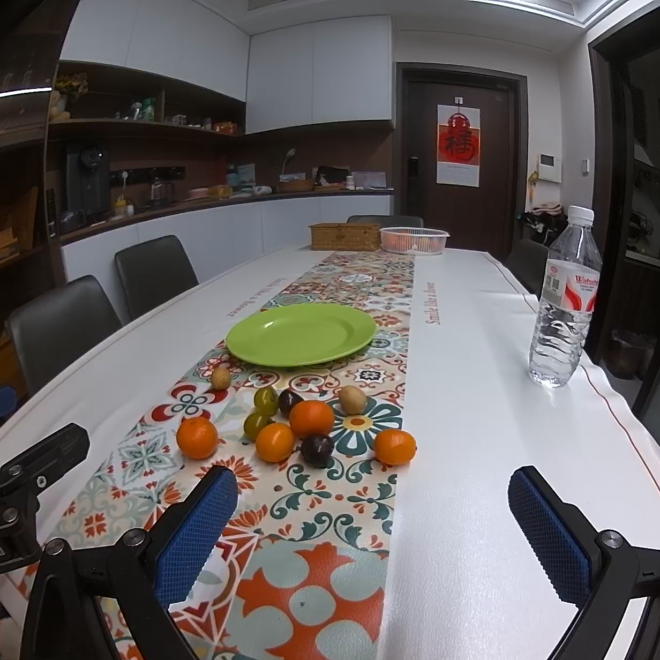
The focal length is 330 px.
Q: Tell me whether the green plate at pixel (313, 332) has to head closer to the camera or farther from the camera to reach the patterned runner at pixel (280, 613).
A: Closer.
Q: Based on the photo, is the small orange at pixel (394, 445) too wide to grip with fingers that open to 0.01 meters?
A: Yes.
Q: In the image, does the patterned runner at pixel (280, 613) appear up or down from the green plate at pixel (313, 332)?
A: Down.
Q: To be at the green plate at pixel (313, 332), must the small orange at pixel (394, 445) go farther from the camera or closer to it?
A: Farther.
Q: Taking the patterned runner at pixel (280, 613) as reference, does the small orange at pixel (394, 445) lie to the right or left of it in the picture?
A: Right.
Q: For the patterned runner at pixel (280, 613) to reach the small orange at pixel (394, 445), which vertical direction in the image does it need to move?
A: Up.
